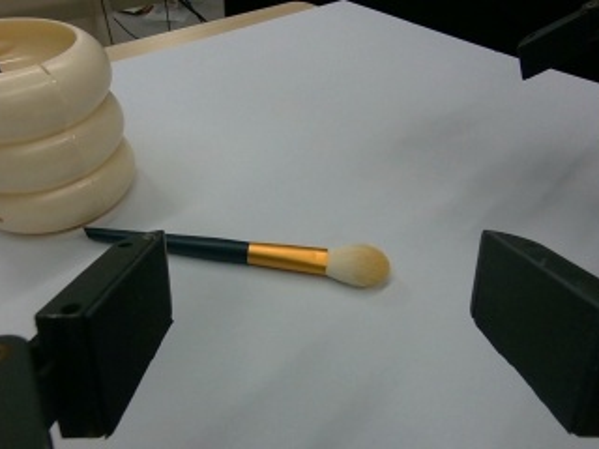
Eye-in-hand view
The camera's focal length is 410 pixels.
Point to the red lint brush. not found
